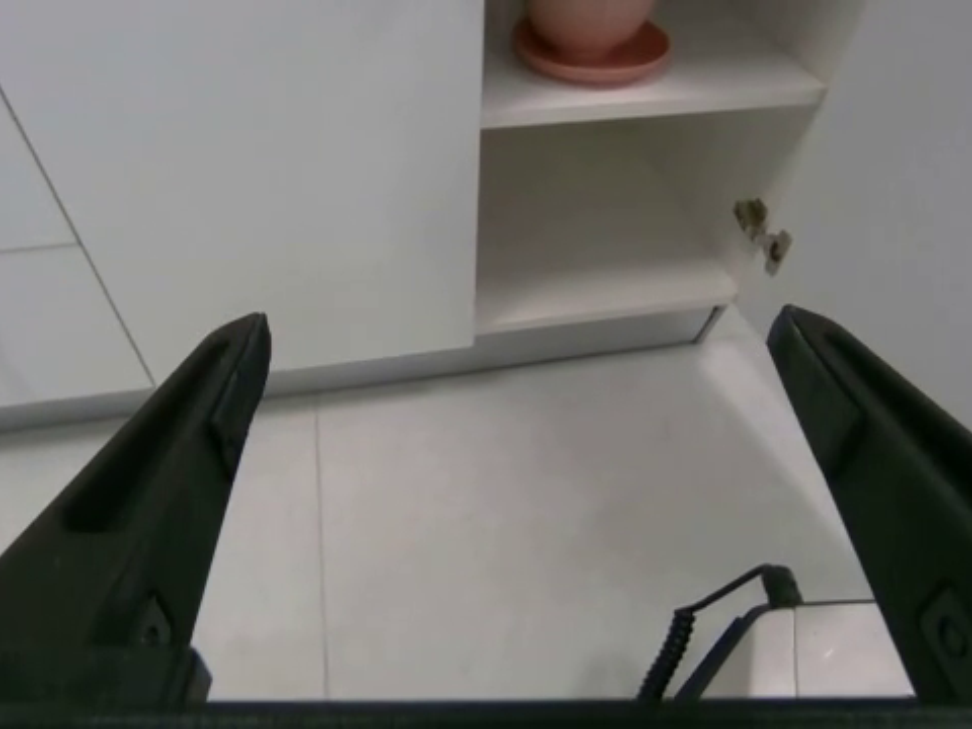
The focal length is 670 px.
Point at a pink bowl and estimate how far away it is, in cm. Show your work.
Position in the image: (586, 31)
Edge pixels: (535, 30), (638, 30)
Apparent span = 638 − 535 = 103 px
Actual span ≈ 10.7 cm
Distance from the camera = focal length × actual span ÷ apparent span = 670 × 10.7 ÷ 103 = 69.6 cm
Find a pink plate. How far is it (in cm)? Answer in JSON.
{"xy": [638, 53], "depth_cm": 69.9}
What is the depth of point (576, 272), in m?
0.92
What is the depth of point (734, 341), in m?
1.01
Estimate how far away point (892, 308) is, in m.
0.69
